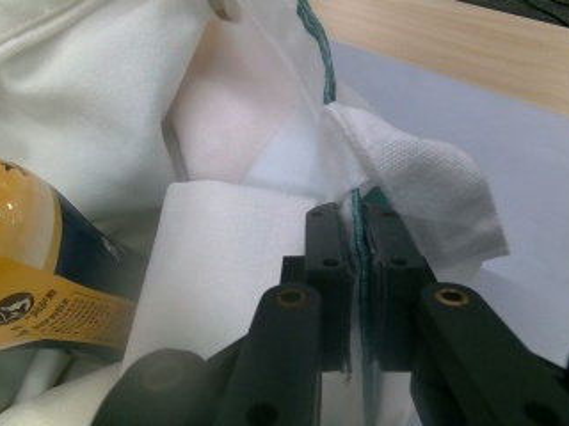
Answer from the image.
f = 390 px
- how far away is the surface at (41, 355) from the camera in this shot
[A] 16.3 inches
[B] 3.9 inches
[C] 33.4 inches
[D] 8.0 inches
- D
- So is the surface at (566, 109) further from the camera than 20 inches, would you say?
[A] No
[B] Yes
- A
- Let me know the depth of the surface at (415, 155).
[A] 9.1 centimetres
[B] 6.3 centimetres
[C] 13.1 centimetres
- A
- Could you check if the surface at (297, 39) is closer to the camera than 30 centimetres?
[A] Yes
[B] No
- A
